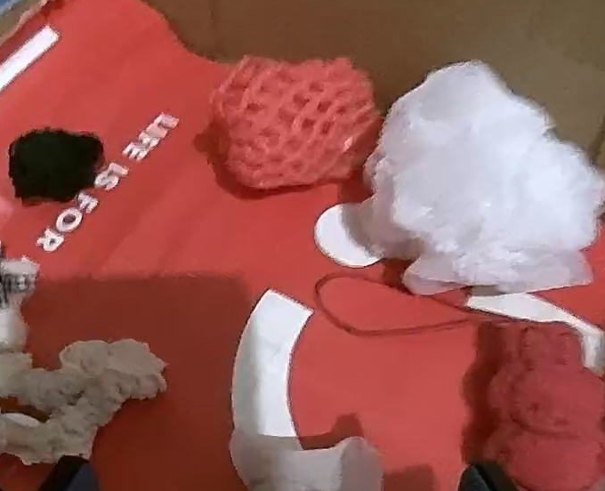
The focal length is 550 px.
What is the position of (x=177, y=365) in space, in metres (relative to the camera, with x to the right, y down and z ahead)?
(-0.047, 0.044, 0.197)

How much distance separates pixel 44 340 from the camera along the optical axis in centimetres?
20.3

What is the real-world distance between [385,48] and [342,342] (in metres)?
0.139

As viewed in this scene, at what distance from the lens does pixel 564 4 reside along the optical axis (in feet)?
0.601

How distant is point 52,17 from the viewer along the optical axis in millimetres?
266

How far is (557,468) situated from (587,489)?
1.5 centimetres

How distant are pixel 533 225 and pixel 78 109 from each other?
22.9cm

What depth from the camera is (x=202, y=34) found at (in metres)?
0.300

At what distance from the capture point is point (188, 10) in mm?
291

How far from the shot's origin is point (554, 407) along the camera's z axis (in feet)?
0.520

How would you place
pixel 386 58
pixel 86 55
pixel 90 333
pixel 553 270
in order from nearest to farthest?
pixel 553 270 < pixel 90 333 < pixel 386 58 < pixel 86 55

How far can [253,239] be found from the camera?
23.1 centimetres

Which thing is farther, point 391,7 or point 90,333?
point 391,7

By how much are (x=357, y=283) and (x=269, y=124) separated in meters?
0.072

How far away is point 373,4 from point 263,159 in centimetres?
9.3

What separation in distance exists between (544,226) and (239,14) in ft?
0.632

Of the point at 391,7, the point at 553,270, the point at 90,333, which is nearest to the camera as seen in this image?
the point at 553,270

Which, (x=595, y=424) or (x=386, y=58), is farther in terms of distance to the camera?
(x=386, y=58)

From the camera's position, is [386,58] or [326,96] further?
[386,58]

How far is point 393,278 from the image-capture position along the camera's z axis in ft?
0.728

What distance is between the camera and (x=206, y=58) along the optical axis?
312 mm

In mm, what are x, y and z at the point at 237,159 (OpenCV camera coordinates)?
(-25, -34, 215)

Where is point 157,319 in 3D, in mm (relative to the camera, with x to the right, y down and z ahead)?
(-57, 29, 209)
